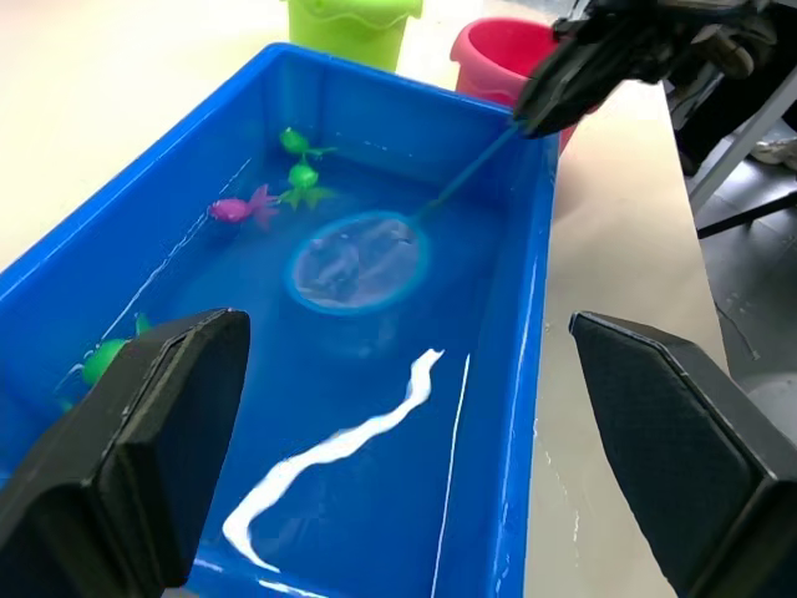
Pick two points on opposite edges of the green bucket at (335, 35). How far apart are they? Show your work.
True span ~ 9.2 cm
Edge pixels: (289, 35), (402, 35)
Apparent span = 402 - 289 = 113 px
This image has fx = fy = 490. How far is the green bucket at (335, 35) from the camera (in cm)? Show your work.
Depth = focal length * true span / apparent span = 490 * 9.2 / 113 = 39.9 cm
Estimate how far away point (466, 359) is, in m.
0.240
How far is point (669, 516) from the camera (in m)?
0.068
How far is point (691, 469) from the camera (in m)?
0.064
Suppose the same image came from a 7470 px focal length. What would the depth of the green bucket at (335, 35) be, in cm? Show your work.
Depth = focal length * true span / apparent span = 7470 * 9.2 / 113 = 608.2 cm
